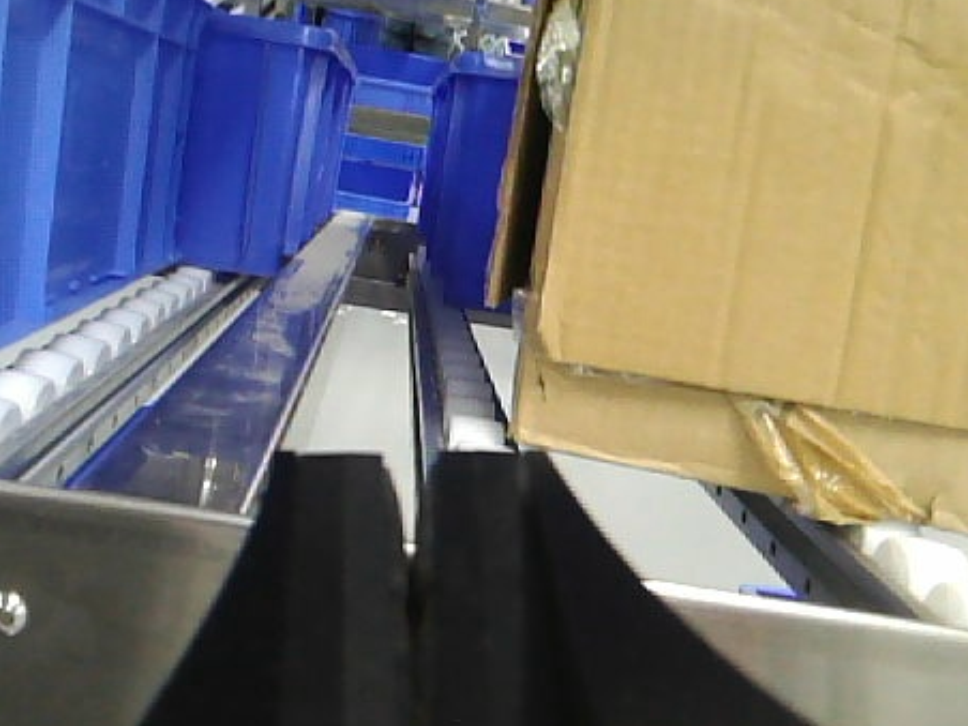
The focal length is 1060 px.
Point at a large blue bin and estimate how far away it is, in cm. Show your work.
Pixel: (260, 123)
Opposite edges: (244, 273), (280, 23)
Size in the image = √((280 - 244)² + (273 - 23)²) = 253 px
Actual size ≈ 17.4 cm
Distance from the camera = focal length · actual size / size in the image = 1060 · 17.4 / 253 = 72.9 cm
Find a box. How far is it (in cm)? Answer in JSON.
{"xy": [810, 187], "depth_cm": 36.8}
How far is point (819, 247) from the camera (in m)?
0.370
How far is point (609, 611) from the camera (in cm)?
8.2
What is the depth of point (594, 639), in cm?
7.8
